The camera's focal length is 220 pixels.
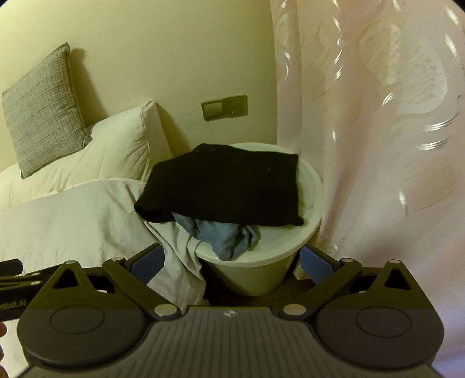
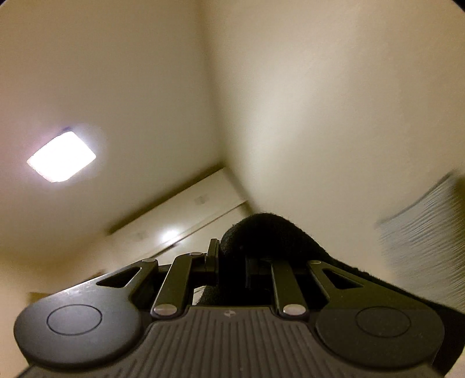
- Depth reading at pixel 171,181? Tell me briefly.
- Looks like 2.383 metres.
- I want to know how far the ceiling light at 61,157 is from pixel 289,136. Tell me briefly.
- Best guess: 1.668 metres.
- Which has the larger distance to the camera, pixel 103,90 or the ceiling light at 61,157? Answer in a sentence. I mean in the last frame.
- The more distant is the ceiling light at 61,157.
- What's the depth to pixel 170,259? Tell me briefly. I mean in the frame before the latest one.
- About 0.516 metres.
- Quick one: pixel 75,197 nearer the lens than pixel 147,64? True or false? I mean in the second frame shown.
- false
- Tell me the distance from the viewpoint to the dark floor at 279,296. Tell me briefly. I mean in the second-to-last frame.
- Looks like 0.875 metres.
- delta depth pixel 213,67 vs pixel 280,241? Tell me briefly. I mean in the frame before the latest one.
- Looks like 0.130 metres.
